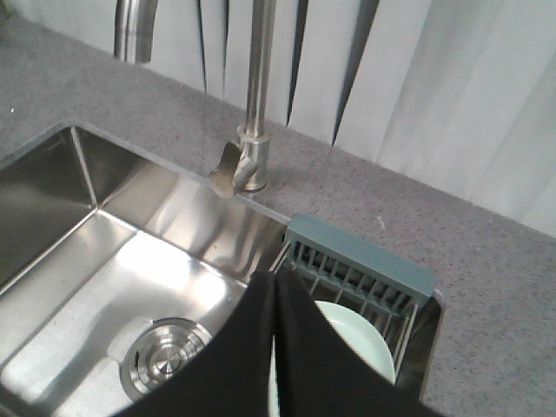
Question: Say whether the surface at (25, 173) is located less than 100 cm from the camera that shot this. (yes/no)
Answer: Yes

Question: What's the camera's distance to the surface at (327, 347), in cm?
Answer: Approximately 8.0 cm

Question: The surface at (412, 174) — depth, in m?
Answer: Approximately 0.645 m

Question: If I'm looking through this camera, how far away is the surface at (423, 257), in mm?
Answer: Approximately 549 mm

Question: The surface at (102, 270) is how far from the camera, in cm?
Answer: Approximately 70.9 cm

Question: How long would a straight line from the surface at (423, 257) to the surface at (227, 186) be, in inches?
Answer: Approximately 10.4 in

